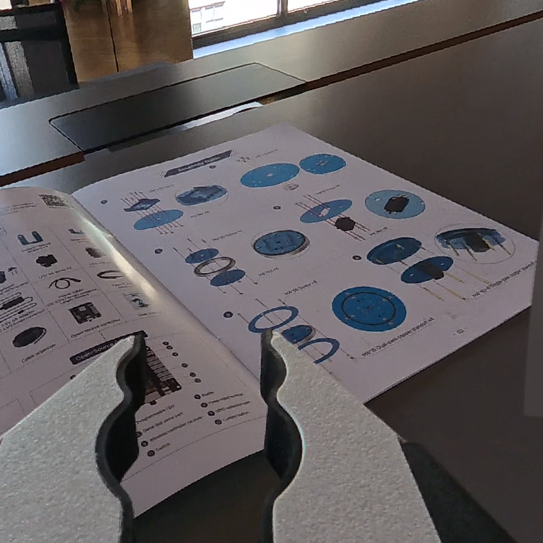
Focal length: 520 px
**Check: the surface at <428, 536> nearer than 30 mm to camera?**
No.

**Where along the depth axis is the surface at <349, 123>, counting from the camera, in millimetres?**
511 mm.

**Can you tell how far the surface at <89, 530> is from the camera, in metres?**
0.07 m.

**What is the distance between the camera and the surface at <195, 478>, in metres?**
0.18 m.

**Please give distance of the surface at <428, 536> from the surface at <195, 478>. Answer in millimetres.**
130 mm.

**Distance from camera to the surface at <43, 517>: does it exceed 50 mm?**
Yes.

